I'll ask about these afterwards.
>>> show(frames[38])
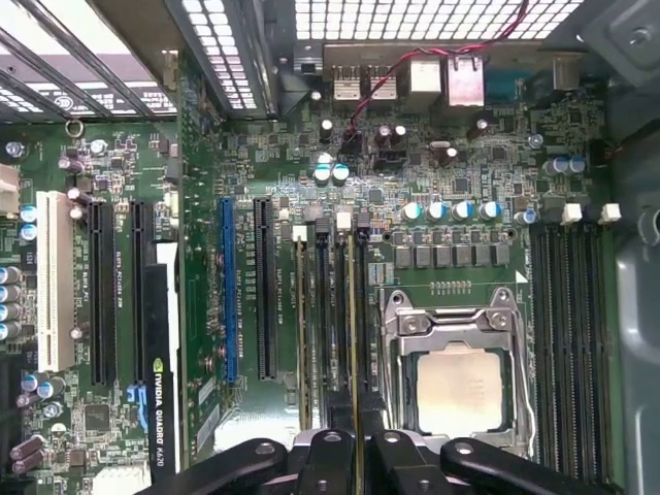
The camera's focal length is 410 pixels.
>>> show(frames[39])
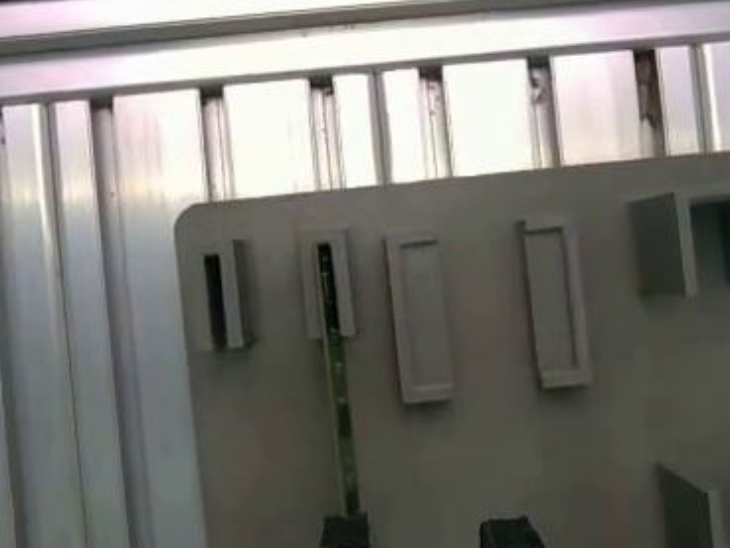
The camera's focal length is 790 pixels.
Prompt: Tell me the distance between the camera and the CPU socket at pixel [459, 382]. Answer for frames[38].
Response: Roughly 8.0 inches

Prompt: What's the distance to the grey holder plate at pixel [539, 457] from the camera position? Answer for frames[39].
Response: Roughly 10.8 inches

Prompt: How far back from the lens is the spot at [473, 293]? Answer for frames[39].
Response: Roughly 10.8 inches

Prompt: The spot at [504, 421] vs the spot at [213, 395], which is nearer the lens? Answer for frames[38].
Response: The spot at [213, 395]

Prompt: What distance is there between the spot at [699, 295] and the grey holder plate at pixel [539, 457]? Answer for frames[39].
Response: Roughly 3.2 inches

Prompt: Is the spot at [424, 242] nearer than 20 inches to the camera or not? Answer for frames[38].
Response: Yes

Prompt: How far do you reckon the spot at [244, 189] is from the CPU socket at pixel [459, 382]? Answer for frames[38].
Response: Roughly 5.8 inches

